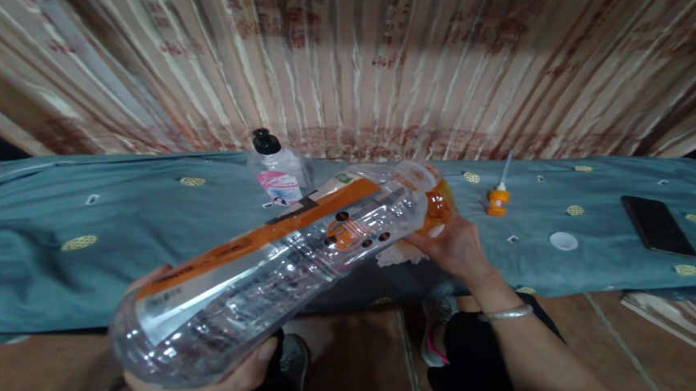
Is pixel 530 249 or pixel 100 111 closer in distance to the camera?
pixel 530 249

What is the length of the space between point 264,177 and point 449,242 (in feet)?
0.884

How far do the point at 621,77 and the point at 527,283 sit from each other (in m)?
1.062

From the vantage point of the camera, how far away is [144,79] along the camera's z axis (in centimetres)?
80.9

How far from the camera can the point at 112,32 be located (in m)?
0.688

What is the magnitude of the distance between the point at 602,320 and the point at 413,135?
3.361 ft

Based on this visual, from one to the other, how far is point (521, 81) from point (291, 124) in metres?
0.817

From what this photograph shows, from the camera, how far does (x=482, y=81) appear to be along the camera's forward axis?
0.819 meters

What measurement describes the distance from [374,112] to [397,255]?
0.751 meters

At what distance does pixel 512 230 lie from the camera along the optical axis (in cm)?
44.6

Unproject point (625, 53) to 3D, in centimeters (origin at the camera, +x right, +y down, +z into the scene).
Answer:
(88.1, -60.2, 73.4)

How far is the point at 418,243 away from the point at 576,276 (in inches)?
12.14

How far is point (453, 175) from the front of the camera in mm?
534

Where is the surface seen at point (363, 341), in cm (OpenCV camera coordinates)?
(4.2, 51.0, 69.6)

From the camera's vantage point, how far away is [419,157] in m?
1.119

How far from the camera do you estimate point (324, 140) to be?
1.064 metres

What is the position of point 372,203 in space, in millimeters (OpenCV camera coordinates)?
(16, 7, 164)

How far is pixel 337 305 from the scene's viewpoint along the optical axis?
0.365 meters

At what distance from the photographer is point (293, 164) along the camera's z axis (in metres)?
0.412
